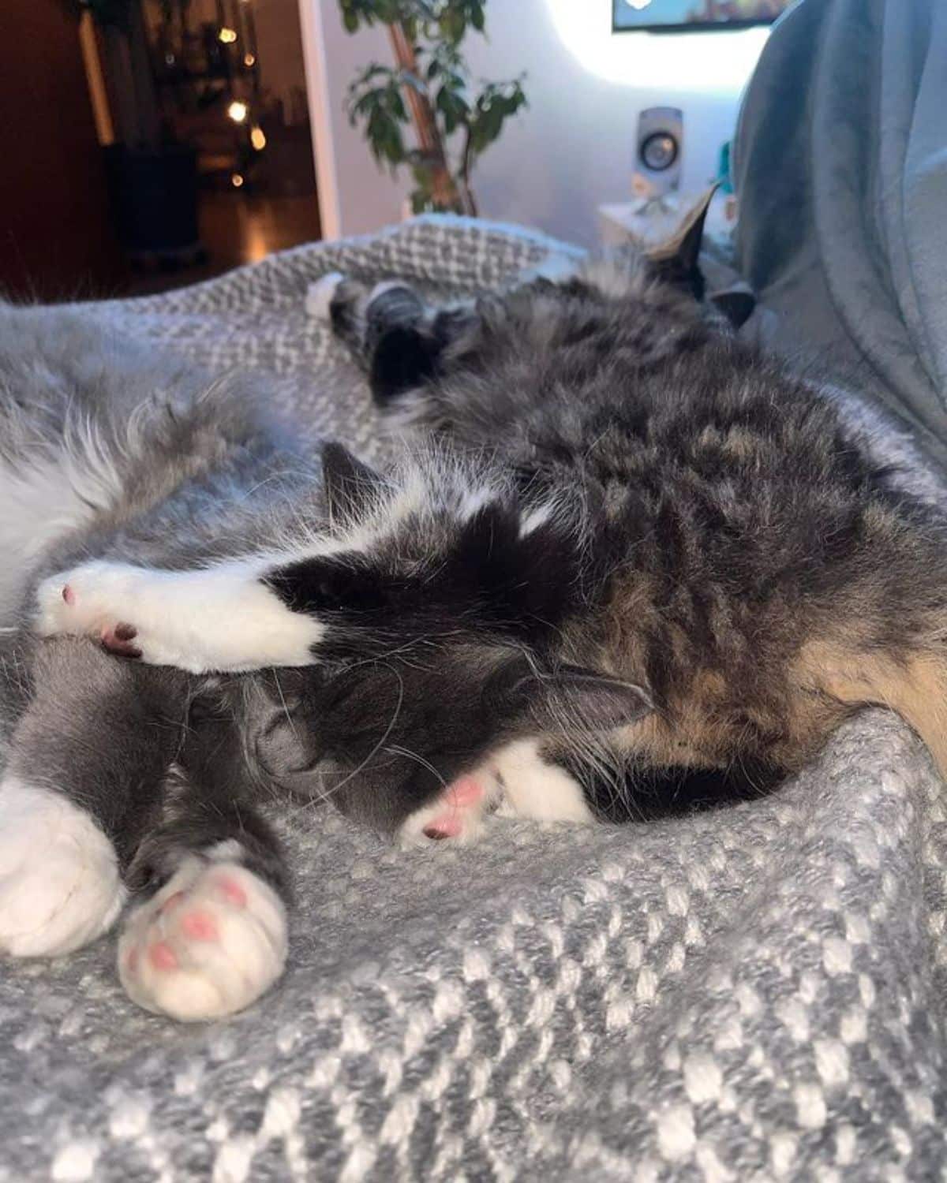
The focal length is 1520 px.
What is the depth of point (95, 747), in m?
1.001
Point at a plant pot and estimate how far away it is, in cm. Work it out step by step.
Pixel: (155, 199)
Edges: (141, 148), (172, 258)
Span in pixels = √((172 − 141)² + (258 − 148)²) = 114 px
Actual span ≈ 28.0 cm
Depth = focal length × actual span ÷ span in pixels = 1520 × 28.0 ÷ 114 = 373.3 cm
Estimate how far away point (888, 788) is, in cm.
94.6
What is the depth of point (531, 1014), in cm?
85.6
